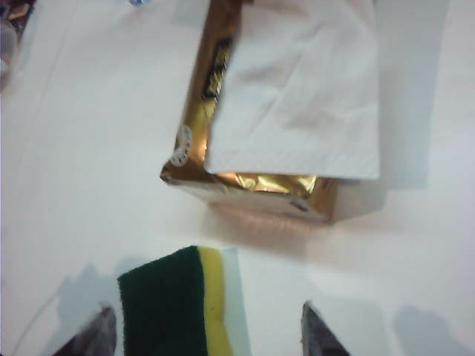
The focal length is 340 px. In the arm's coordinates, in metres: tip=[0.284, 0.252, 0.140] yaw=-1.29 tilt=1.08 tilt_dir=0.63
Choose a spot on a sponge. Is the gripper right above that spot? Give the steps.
Sponge: pixel (172, 296)
Spot straight below the gripper: (341, 322)
Error right in the picture ≈ -0.095 m
Error up in the picture ≈ 0.014 m
Picture right, in the arm's axes = (cos(yaw), sin(yaw)) = (cos(-1.29), sin(-1.29)) = (0.277, -0.961)
Picture up, in the arm's axes = (-sin(yaw), cos(yaw)) = (0.961, 0.277)
Move = error right × picture right + error up × picture up = -0.095 × (0.277, -0.961) + 0.014 × (0.961, 0.277) = (-0.013, 0.095) m
Goal = tip + move = (0.284, 0.252) + (-0.013, 0.095) = (0.271, 0.347) m
Distance to move = √((-0.013)² + 0.095²) = 0.096 m
Lined up (within 0.02 m)? 0.096 ≥ 0.02, so no
